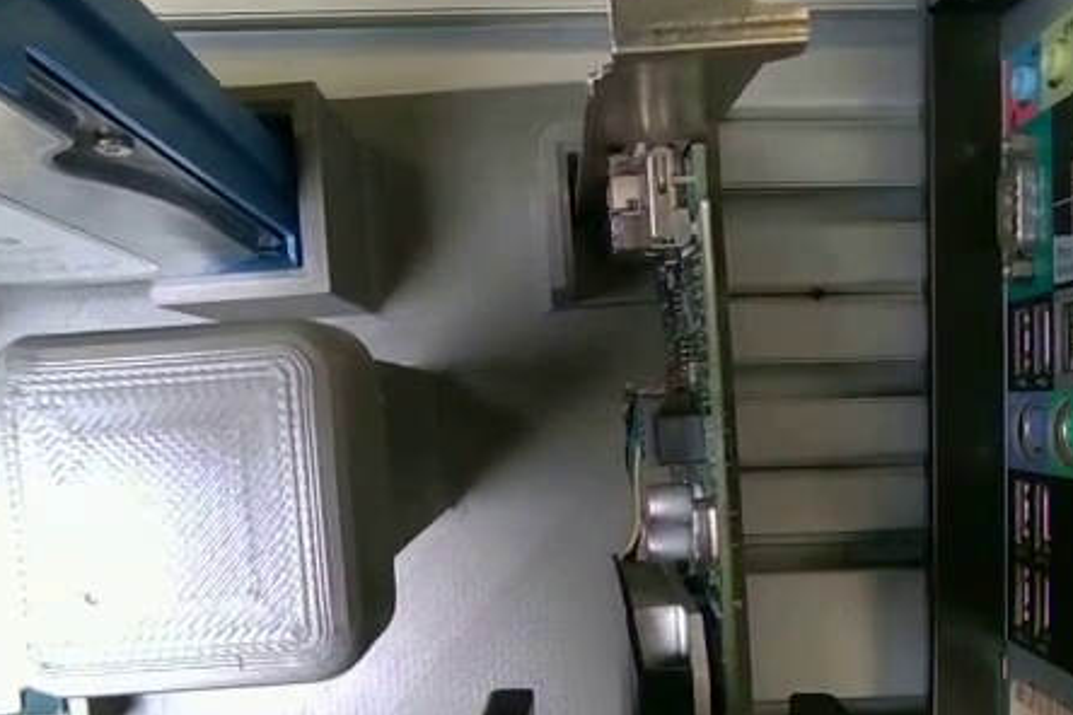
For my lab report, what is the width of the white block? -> Approx. 0.03 m.
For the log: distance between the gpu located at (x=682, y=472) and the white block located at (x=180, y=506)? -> Approx. 0.08 m.
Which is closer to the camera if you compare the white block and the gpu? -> The white block.
